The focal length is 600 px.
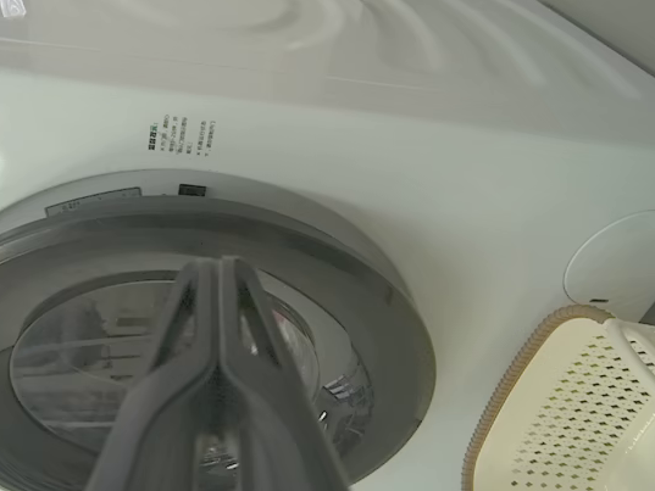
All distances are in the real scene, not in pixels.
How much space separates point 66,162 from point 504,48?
1.443ft

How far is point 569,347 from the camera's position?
0.60 m

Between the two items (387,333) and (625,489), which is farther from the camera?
(625,489)

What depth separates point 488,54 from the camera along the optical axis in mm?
597

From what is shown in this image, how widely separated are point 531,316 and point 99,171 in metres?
0.42

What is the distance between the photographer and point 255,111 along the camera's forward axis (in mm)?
422

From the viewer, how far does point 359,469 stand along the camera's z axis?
66.1 cm

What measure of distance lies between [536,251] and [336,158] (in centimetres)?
20.5

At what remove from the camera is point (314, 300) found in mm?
490

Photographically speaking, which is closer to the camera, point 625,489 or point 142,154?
point 142,154

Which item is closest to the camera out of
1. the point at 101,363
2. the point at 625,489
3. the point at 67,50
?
the point at 67,50

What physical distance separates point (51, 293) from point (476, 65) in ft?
1.37

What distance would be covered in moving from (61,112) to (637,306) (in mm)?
539

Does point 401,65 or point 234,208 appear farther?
point 401,65

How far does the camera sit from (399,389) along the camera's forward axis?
580 mm

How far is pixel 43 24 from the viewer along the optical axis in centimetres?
42.9

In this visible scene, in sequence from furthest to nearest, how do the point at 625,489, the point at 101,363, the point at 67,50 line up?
the point at 625,489, the point at 101,363, the point at 67,50

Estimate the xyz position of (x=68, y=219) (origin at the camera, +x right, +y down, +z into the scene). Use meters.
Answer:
(-0.181, -0.018, 0.394)

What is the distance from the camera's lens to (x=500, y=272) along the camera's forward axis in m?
0.56

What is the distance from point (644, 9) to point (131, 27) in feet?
1.81

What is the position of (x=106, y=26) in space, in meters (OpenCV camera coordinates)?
(-0.179, -0.180, 0.459)

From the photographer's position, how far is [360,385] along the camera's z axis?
23.57 inches

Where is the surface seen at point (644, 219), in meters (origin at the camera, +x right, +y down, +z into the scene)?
(0.255, -0.022, 0.554)
